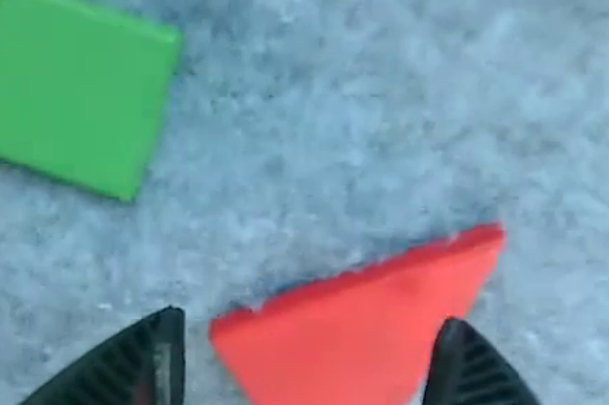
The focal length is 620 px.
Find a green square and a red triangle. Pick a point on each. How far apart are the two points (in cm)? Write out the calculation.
Green square: at (76, 72), depth: about 11.8 cm
Red triangle: at (329, 361), depth: about 13.9 cm
Gap in the image plane: about 7.8 cm
Depth gap = 13.9 - 11.8 = 2.1 cm
Distance = sqrt(gap in the image plane^2 + depth gap^2) = sqrt(7.8^2 + 2.1^2) = 8.1 cm
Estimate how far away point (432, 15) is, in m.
0.121
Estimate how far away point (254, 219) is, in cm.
13.5
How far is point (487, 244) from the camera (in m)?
0.130
